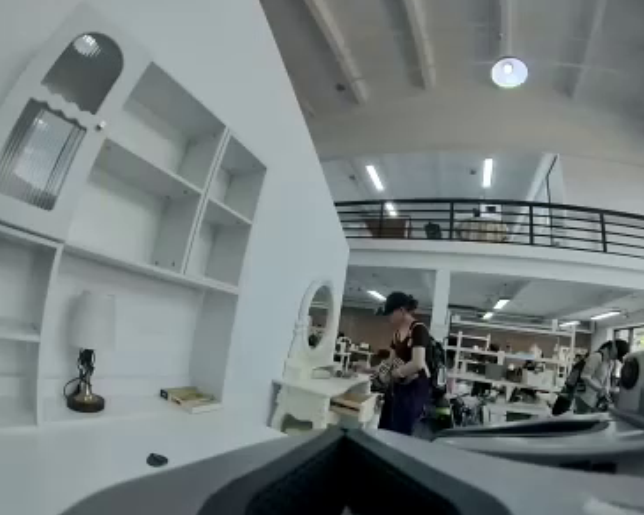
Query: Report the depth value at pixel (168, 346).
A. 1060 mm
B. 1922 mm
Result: A
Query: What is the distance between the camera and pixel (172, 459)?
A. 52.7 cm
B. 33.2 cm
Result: A
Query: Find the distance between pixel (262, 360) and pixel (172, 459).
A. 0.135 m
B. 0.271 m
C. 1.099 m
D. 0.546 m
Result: C
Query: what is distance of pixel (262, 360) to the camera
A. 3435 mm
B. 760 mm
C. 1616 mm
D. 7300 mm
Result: C
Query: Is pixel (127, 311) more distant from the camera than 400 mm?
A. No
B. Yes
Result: B
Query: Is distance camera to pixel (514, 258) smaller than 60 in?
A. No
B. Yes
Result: A
